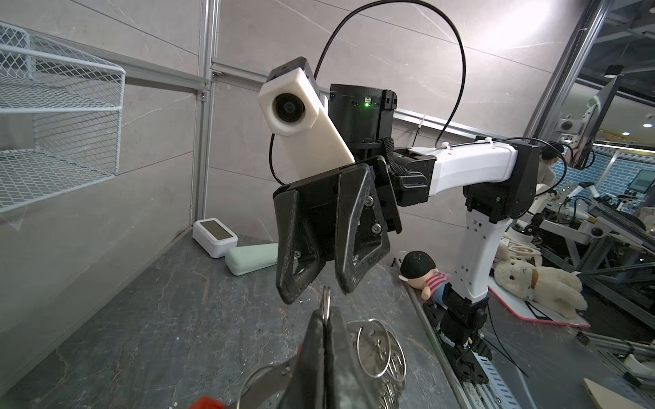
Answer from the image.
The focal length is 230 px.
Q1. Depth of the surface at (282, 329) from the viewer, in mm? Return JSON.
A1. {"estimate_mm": 489}

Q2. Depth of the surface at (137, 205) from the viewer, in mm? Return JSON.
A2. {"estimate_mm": 518}

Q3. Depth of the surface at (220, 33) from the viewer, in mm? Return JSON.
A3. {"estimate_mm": 643}

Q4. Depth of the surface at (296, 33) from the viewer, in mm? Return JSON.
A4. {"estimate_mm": 648}

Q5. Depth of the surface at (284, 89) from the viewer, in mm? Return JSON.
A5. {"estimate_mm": 149}

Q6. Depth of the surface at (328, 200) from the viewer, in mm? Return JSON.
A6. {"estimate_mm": 183}

